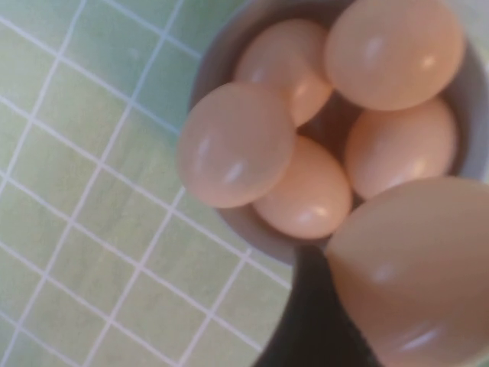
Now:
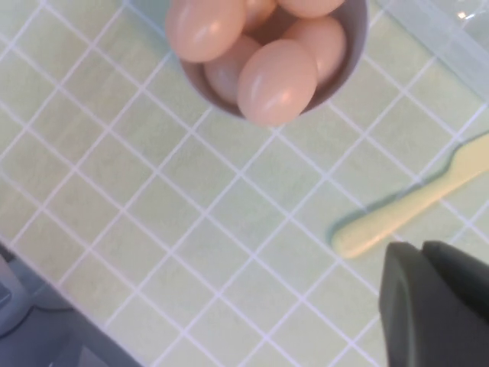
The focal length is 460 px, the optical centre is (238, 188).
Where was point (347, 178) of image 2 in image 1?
hidden
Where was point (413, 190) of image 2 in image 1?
out of view
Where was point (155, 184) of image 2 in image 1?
[210, 330]
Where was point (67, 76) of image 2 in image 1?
[78, 206]
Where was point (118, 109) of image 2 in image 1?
[146, 240]
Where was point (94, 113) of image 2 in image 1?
[119, 248]
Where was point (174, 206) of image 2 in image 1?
[240, 356]
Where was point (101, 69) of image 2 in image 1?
[117, 193]
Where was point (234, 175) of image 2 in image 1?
hidden
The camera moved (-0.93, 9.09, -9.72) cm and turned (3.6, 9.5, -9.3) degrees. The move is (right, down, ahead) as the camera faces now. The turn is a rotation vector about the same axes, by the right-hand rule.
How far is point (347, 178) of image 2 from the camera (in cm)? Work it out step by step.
Match in image 1: hidden, so can't triangulate
Estimated depth ≈ 32.8 cm
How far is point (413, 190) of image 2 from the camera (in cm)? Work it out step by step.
Match in image 1: out of view, so can't triangulate
Estimated depth ≈ 32.4 cm
